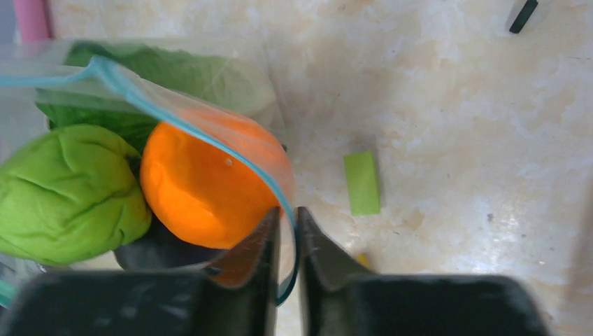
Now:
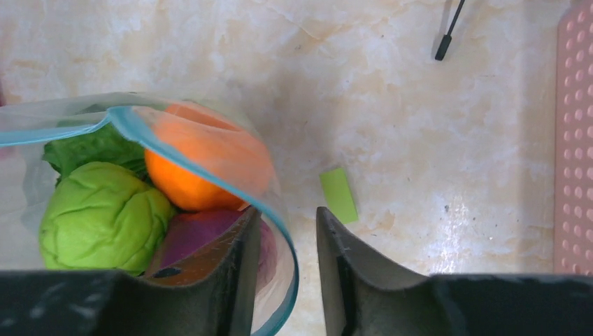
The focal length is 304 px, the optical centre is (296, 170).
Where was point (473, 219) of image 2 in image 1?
[522, 236]
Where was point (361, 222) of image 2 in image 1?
[384, 216]
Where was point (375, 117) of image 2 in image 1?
[419, 98]
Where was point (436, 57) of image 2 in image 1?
[511, 29]
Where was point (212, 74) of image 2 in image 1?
[246, 31]
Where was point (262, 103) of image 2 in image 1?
[294, 69]
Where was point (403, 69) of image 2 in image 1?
[464, 42]
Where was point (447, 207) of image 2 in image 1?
[490, 216]
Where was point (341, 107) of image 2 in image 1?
[381, 81]
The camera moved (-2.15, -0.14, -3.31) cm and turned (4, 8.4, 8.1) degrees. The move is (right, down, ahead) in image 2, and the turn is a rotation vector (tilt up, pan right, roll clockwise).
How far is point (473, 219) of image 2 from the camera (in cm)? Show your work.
Same point in image 1: (522, 236)
Lens distortion: small
With the camera's turn undone = (522, 236) rotated by (-4, -8.4, -8.1) degrees = (469, 224)
Parallax in y = 224 - 219 = 5 px, too small to triangulate
Estimated depth ≈ 28.3 cm
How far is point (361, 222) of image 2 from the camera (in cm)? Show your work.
Same point in image 1: (384, 216)
Lens distortion: small
With the camera's turn undone = (384, 216) rotated by (-4, -8.4, -8.1) degrees = (345, 227)
Parallax in x = 345 - 361 = -16 px
Pixels from centre = 345 - 296 = 49 px
Depth = (focal length · move right - pixels from centre · move ahead) / parallax = (304 · (-2.15) - 49 · (-3.31)) / (-16) = (-653.6 - (-162.19)) / (-16) = -491.41 / (-16) = 30.7 cm
